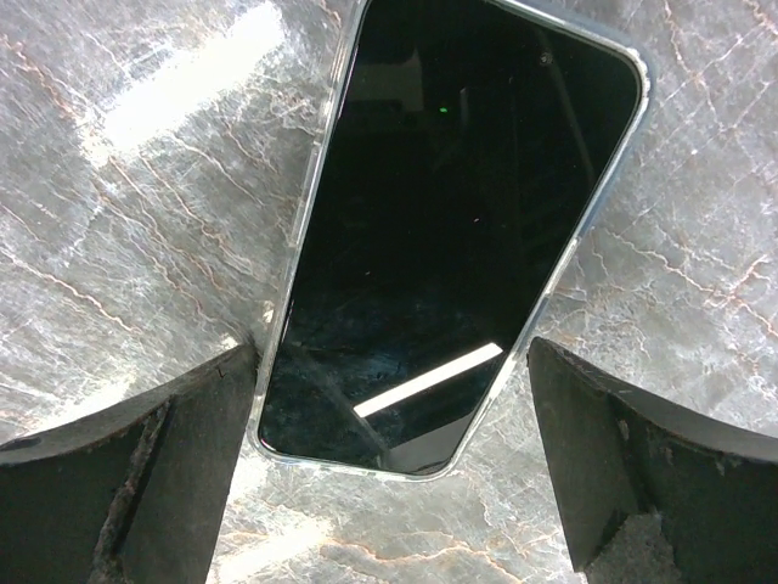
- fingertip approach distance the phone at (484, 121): 29 mm
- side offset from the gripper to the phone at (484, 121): Right: 24 mm
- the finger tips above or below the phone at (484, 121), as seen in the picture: Below
